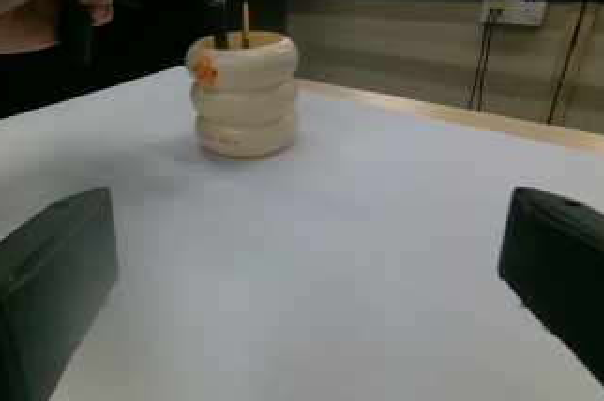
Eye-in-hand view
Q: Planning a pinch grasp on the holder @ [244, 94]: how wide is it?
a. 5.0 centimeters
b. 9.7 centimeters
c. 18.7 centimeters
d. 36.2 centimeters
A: b. 9.7 centimeters
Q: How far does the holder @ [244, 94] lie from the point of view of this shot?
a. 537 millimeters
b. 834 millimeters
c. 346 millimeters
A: c. 346 millimeters
